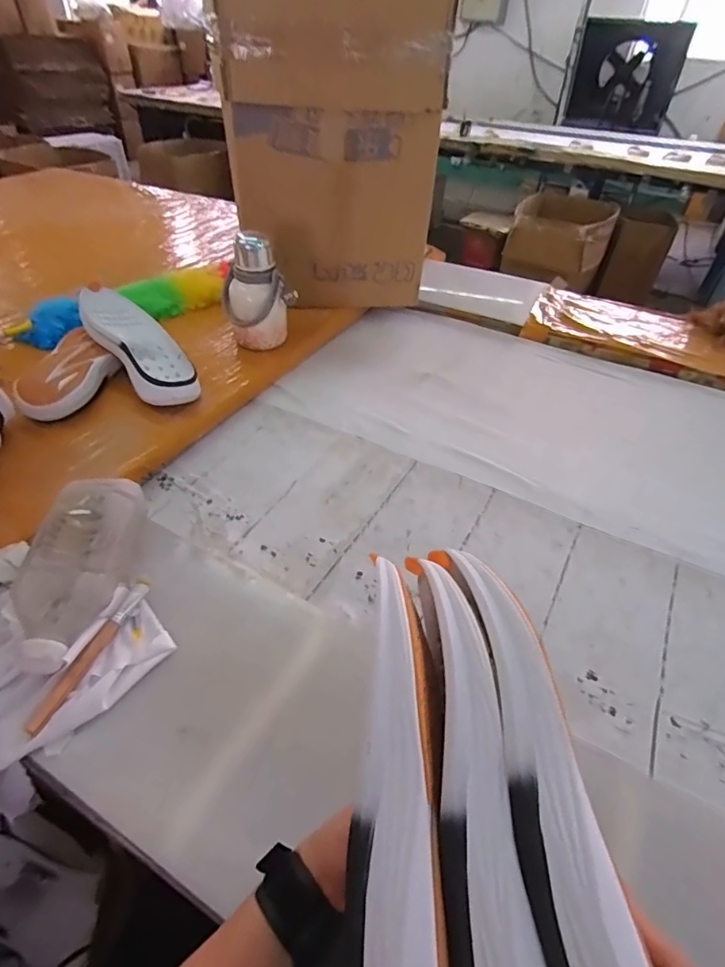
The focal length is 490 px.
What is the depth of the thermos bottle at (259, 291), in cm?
90.7
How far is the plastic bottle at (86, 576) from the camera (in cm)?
51.9
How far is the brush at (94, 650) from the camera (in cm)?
48.5
